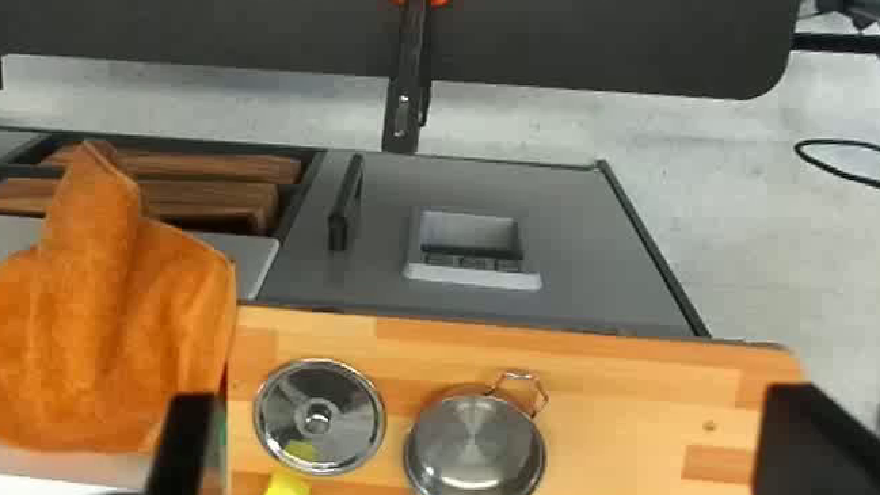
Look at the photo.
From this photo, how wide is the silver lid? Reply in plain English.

To grasp the silver lid, the gripper must open about 9.8 cm.

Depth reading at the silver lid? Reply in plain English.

From where the picture was taken, the silver lid is about 73.9 cm away.

